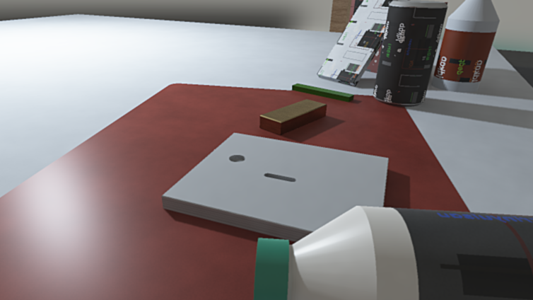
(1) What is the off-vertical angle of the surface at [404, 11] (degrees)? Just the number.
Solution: 0
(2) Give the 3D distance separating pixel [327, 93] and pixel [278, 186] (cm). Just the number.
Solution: 27.0
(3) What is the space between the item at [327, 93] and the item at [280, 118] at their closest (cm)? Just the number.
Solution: 6.8
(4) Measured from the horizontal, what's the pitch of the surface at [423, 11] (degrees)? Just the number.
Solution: 90
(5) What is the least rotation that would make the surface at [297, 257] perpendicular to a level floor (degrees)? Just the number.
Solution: 53
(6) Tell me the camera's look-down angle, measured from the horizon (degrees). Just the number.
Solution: 25
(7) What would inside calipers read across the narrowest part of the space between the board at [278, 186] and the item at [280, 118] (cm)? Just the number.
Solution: 3.4
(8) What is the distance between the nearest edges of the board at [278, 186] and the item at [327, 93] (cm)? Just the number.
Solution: 18.0
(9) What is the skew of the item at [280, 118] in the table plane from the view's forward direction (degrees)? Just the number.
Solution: 41
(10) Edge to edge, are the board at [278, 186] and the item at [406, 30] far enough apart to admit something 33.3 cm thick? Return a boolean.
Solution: False
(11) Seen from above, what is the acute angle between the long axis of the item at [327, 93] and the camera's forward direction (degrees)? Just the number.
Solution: 55
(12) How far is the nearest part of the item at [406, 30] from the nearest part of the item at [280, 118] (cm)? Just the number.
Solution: 9.9
